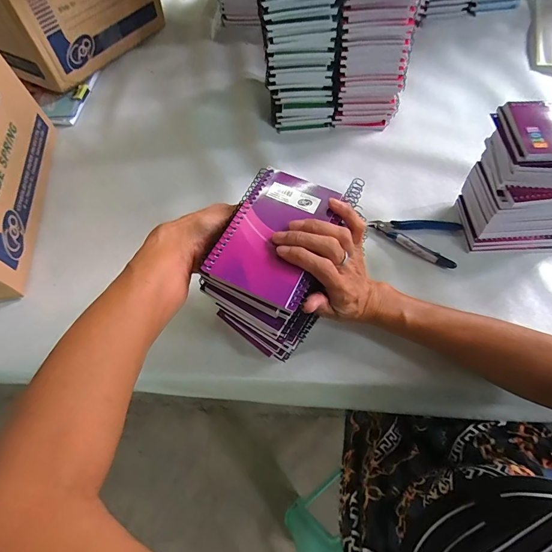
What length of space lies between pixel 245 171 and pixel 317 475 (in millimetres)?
967

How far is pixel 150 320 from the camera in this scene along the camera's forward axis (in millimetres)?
270

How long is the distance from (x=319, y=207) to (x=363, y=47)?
0.283 meters

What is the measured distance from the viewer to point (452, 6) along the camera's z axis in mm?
702

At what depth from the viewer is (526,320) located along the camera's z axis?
42.0 centimetres

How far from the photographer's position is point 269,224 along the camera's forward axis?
328mm

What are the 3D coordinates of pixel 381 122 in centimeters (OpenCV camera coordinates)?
(17.2, -25.0, 57.5)

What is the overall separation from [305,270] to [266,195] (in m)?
0.088

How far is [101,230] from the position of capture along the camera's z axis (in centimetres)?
50.6

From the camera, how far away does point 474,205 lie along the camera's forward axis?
44.9 cm

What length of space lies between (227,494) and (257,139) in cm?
102.5

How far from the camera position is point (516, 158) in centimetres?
35.7

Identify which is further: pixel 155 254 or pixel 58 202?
pixel 58 202

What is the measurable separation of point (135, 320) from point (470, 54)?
0.753 m

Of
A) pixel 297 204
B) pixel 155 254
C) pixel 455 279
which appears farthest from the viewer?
pixel 455 279

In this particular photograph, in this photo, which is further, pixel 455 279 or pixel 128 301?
pixel 455 279

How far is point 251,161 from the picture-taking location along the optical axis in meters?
0.546

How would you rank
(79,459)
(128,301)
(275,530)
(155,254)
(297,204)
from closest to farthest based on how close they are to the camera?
(79,459), (128,301), (155,254), (297,204), (275,530)

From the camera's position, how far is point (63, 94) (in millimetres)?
635

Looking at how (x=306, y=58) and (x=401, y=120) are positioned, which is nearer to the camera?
(x=306, y=58)

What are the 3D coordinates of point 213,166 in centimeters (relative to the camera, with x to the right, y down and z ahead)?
(-9.6, -16.8, 54.6)

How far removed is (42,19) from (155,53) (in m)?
0.203

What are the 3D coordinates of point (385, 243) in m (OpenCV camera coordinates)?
(0.146, -0.044, 0.472)
